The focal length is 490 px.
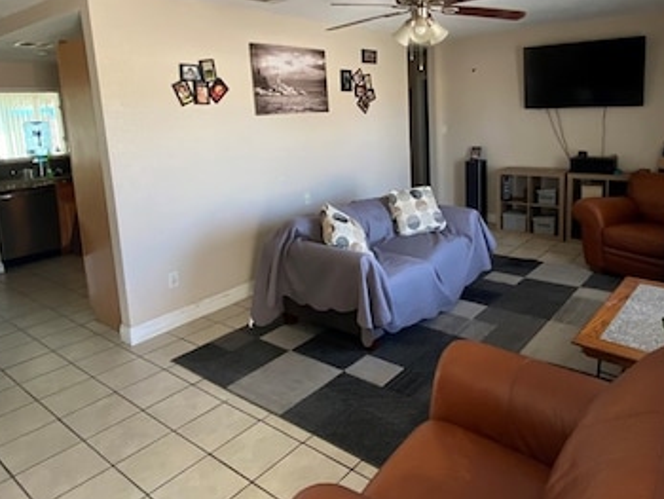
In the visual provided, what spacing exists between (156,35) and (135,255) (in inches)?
59.5

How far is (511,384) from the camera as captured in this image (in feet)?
5.28

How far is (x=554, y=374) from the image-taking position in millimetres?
1591

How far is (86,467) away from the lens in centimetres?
245

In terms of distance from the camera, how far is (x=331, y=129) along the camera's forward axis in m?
4.65

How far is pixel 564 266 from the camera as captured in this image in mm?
4425

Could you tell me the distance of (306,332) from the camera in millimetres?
3556

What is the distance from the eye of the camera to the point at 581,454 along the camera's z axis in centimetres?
110

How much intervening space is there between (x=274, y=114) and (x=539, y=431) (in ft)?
10.8

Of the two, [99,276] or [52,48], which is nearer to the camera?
[99,276]

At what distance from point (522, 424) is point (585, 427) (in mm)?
403

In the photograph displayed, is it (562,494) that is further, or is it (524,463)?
(524,463)

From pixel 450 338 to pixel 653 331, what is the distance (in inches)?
50.7

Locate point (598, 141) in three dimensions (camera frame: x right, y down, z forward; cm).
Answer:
(287, -118, 496)

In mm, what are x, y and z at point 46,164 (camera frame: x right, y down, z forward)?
(-3343, -1063, 5963)

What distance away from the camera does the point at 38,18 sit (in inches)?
131

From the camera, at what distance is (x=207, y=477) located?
2326 mm

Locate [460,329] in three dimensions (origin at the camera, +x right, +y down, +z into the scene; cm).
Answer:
(89, 51, 341)

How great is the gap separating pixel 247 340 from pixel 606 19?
457 cm

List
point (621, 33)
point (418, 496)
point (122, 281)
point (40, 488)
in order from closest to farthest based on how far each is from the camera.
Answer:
point (418, 496), point (40, 488), point (122, 281), point (621, 33)

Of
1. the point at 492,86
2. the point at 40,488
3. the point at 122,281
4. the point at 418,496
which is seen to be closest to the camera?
the point at 418,496

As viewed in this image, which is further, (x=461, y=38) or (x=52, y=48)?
(x=461, y=38)

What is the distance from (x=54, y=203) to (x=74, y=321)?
2.30 metres
